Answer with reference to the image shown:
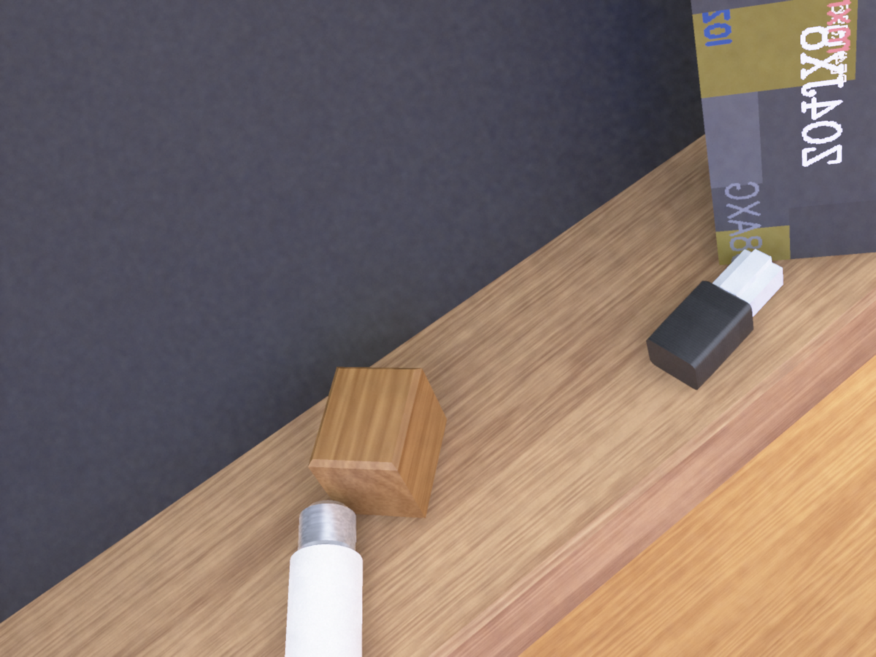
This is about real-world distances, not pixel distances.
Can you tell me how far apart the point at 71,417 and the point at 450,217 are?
0.108 meters

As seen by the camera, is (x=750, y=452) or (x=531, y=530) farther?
(x=750, y=452)

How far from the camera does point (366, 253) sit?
0.286 meters

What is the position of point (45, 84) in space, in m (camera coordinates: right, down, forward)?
(-0.075, -0.047, 0.213)

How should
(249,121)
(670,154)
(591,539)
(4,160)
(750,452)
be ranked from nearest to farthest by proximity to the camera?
(4,160) < (249,121) < (591,539) < (750,452) < (670,154)

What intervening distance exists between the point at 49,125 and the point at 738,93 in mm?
149

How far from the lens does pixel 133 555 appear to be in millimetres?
297

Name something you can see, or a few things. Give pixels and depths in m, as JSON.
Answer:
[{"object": "plug", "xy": [714, 319], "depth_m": 0.278}]

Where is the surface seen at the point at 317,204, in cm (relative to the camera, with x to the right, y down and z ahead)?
(-2.9, -3.0, 26.7)

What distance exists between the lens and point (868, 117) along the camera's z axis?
0.834ft

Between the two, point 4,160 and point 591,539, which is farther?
point 591,539

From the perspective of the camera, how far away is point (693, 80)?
315 mm

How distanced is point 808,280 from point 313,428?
13.8cm

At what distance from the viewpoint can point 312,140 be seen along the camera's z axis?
0.837 ft

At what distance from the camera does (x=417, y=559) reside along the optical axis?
27.3 cm

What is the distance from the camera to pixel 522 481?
0.279 meters

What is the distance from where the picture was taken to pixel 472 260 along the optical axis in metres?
0.310

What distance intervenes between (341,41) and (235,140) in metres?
0.032
